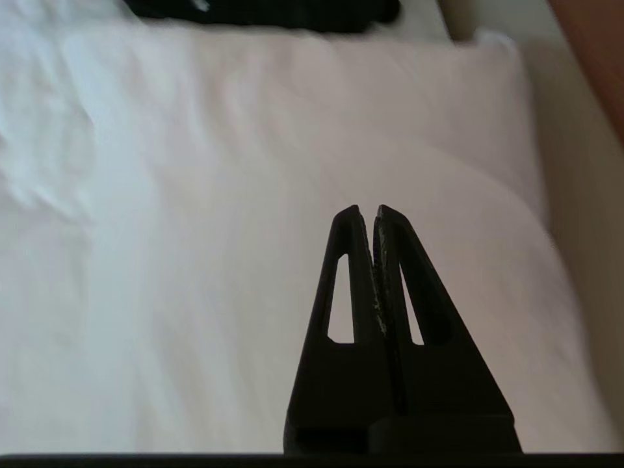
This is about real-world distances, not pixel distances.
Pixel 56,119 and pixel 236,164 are 31.1 centimeters apart.
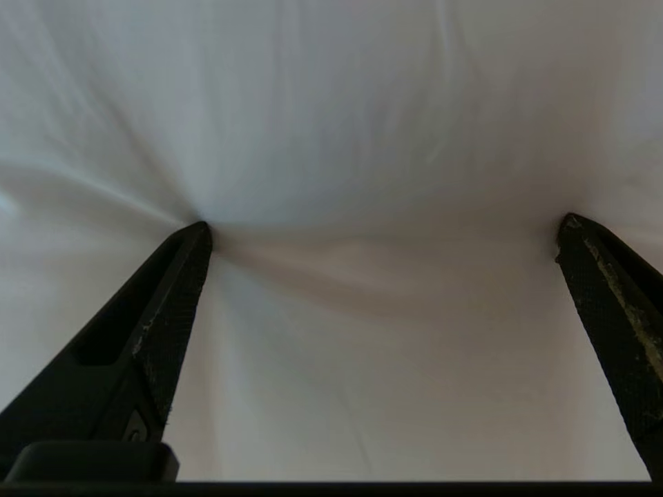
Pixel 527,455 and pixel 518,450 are 0.4 centimeters apart.
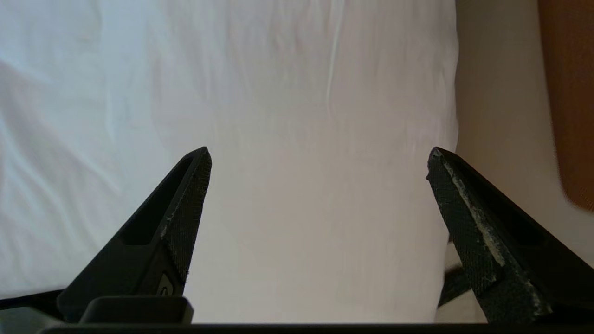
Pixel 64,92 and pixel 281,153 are 27.5 centimeters apart.
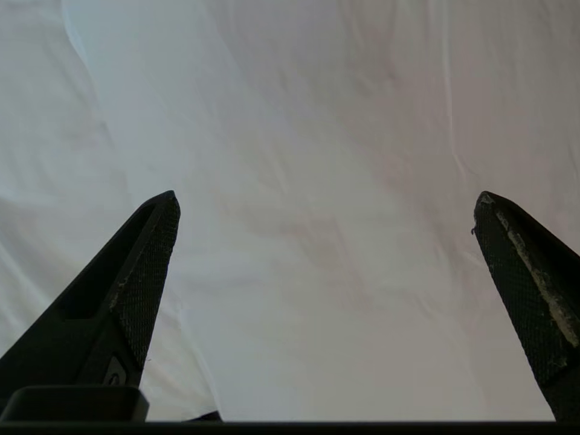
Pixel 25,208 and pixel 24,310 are 9.6 centimeters apart.
